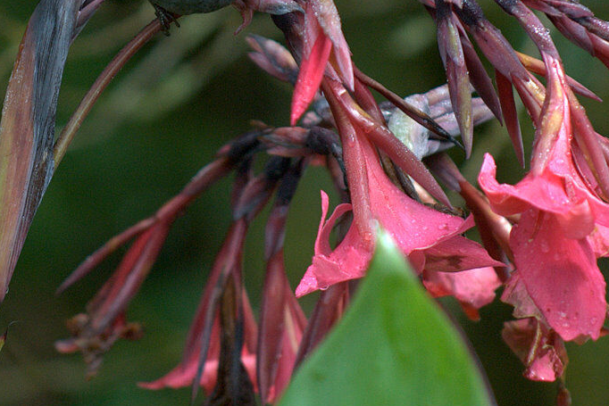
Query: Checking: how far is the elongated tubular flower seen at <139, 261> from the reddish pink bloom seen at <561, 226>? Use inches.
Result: 10.4 in
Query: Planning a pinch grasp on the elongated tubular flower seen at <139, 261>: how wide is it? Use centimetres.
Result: 2.6 cm
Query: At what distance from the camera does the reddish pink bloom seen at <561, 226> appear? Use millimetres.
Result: 494 mm
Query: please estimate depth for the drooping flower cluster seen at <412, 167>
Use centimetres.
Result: 53.3 cm
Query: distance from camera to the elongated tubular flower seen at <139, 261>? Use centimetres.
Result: 67.0 cm
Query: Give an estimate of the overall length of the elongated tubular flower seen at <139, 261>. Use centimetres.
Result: 15.5 cm
